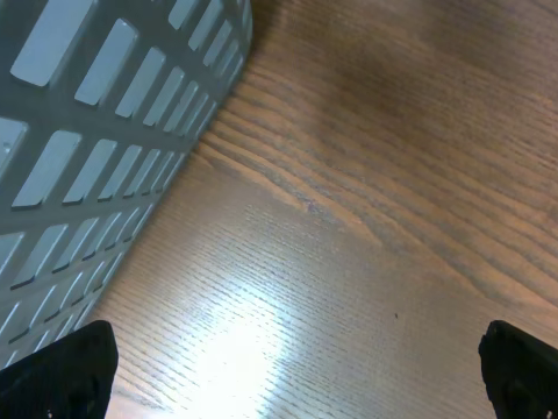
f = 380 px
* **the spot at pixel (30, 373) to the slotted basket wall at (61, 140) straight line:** 70 millimeters
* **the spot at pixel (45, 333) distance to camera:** 202 millimeters
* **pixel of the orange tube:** not visible
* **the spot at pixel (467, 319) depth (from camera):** 262 millimeters
